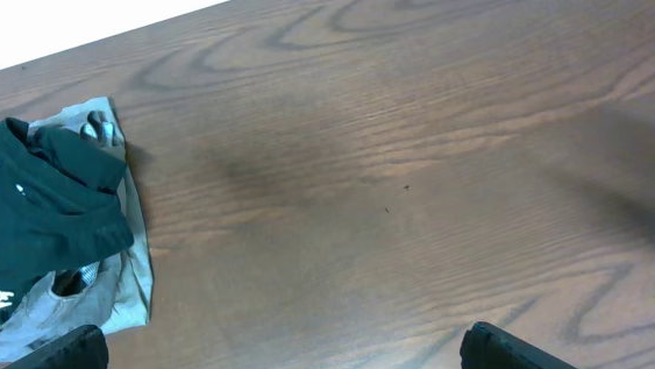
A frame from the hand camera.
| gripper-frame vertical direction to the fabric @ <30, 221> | down |
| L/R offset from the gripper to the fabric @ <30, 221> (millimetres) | 241 left |
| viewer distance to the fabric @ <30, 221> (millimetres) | 354 |
